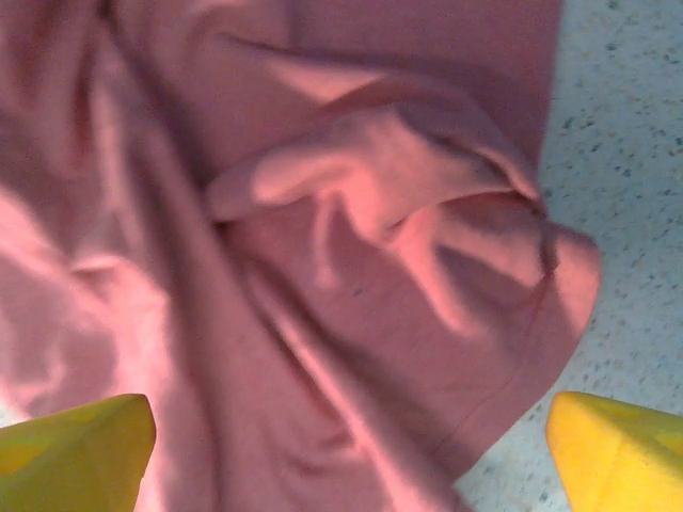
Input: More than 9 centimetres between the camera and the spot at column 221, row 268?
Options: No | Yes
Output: Yes
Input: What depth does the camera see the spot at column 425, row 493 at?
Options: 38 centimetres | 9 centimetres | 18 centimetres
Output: 18 centimetres
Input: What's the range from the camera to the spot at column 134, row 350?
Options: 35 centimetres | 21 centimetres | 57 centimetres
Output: 21 centimetres
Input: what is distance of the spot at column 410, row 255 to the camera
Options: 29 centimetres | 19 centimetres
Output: 19 centimetres
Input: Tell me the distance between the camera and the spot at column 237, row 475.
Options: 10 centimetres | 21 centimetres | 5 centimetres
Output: 21 centimetres
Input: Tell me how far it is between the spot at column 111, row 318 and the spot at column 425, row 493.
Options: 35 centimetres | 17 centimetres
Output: 17 centimetres
